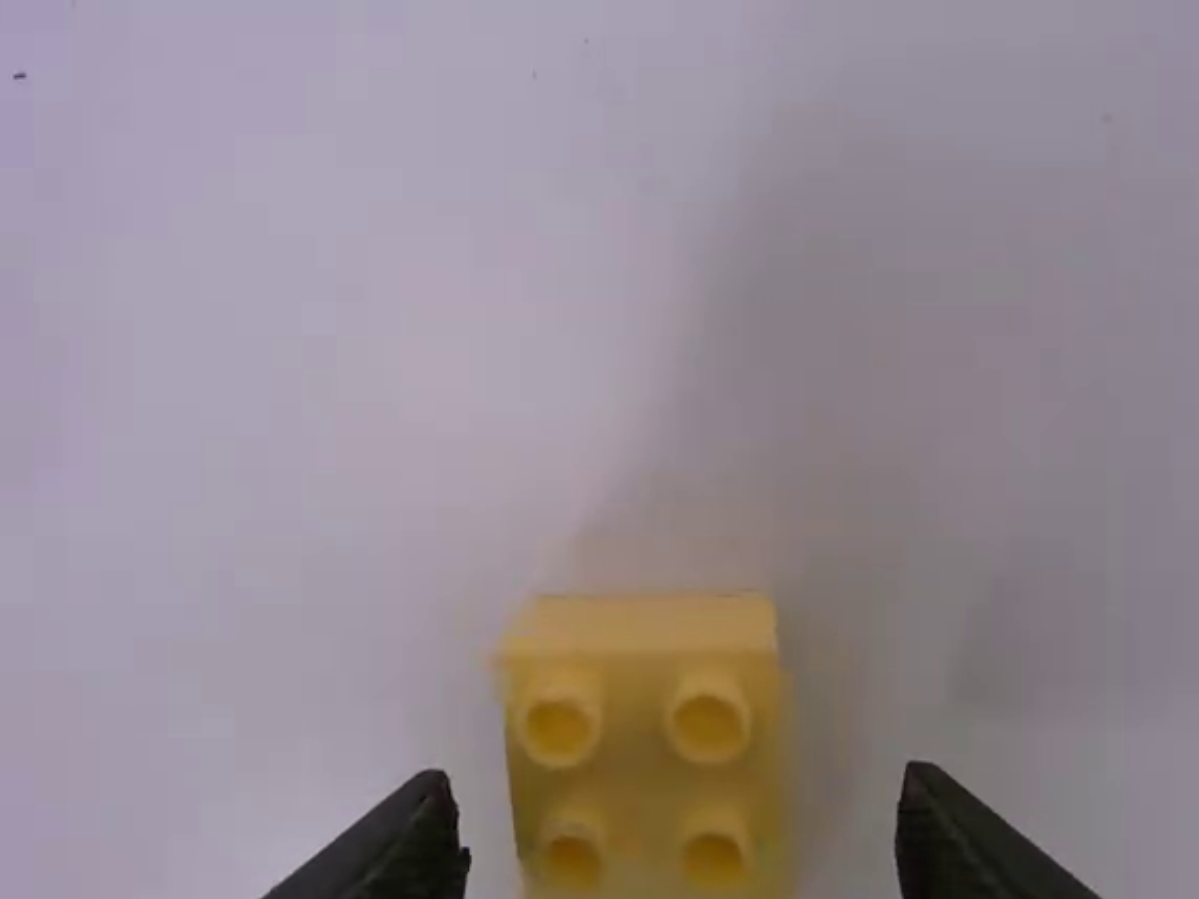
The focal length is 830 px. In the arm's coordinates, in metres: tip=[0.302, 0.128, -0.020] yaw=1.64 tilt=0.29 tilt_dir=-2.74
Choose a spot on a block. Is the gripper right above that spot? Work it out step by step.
Block: pixel (644, 703)
Spot straight below the gripper: (679, 813)
Error right in the image ~ -0.003 m
Error up in the image ~ 0.019 m
Image right, in the arm's axes = (cos(yaw), sin(yaw)) = (cos(1.64), sin(1.64)) = (-0.069, 0.998)
Image up, in the arm's axes = (-sin(yaw), cos(yaw)) = (-0.998, -0.069)
Move = error right * image right + error up * image up = -0.003 * (-0.069, 0.998) + 0.019 * (-0.998, -0.069) = (-0.019, -0.004) m
Goal = tip + move = (0.302, 0.128) + (-0.019, -0.004) = (0.283, 0.124) m
Length of the move = sqrt((-0.019)**2 + (-0.004)**2) = 0.019 m
Lined up (within 0.02 m)? 0.019 < 0.02, so yes
